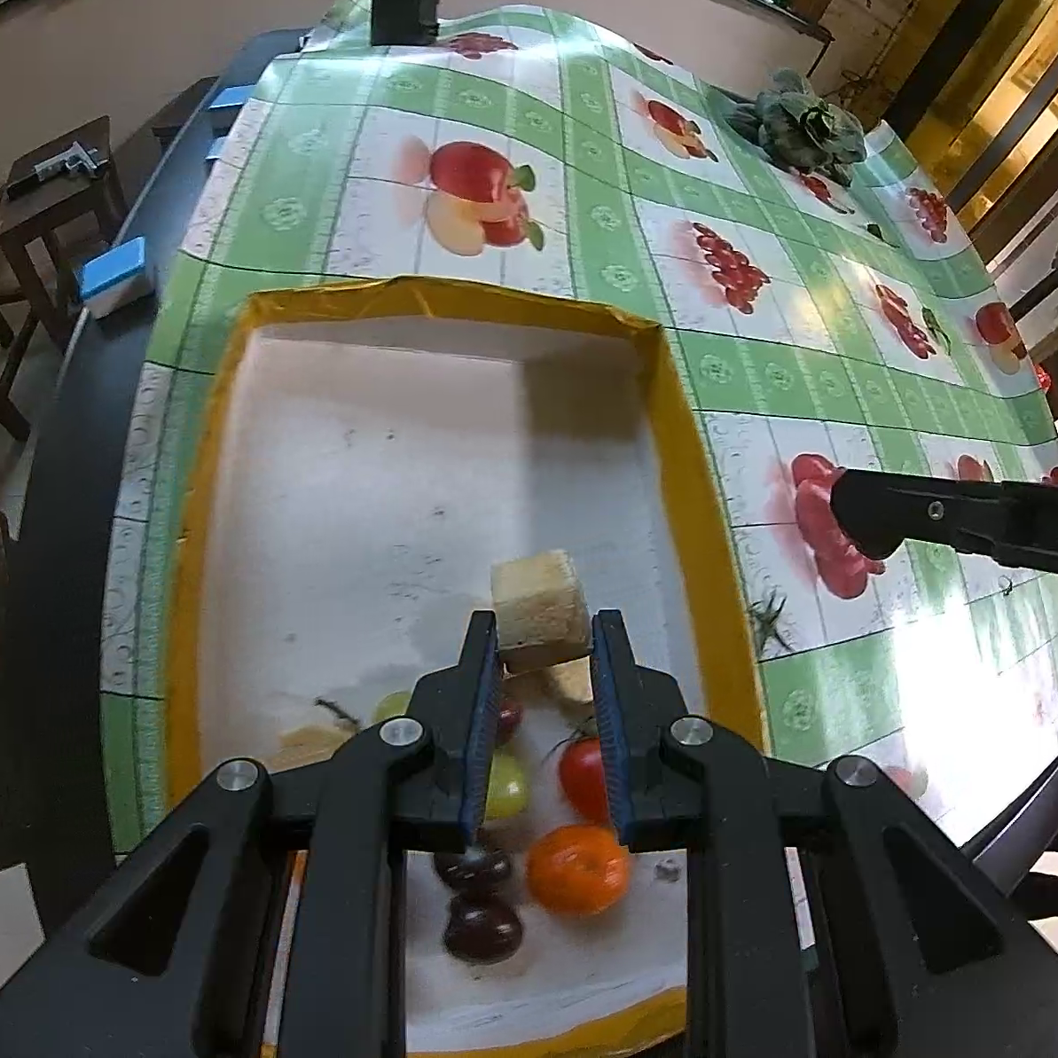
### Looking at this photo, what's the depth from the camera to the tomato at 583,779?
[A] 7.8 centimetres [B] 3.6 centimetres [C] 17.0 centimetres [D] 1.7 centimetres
C

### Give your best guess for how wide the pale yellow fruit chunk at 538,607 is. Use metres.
0.019 metres

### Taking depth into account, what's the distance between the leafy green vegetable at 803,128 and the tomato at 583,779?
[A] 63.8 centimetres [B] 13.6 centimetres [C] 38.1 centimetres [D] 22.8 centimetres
A

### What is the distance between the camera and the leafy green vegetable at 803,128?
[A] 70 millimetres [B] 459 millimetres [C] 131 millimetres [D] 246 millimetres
B

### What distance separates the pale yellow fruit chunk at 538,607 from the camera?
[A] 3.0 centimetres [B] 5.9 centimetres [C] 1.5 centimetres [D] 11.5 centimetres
D

